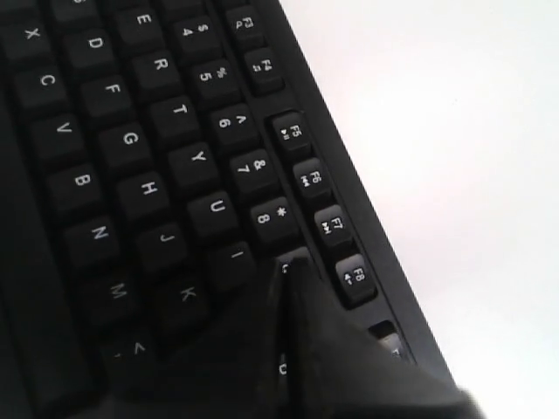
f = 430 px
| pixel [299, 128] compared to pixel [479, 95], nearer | pixel [299, 128] |
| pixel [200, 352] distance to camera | 6.9 centimeters |
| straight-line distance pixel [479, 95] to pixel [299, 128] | 10.2 centimeters |
